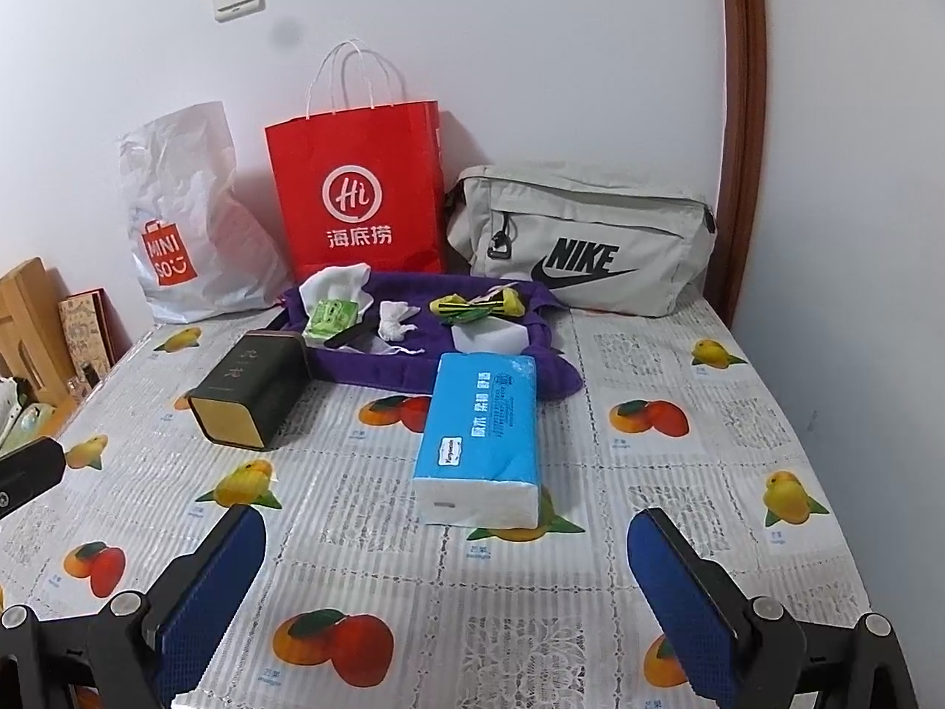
The blue tissue pack at [482, 445] measures 9 centimetres across.
The photo places the blue tissue pack at [482, 445] at a depth of 32 centimetres.
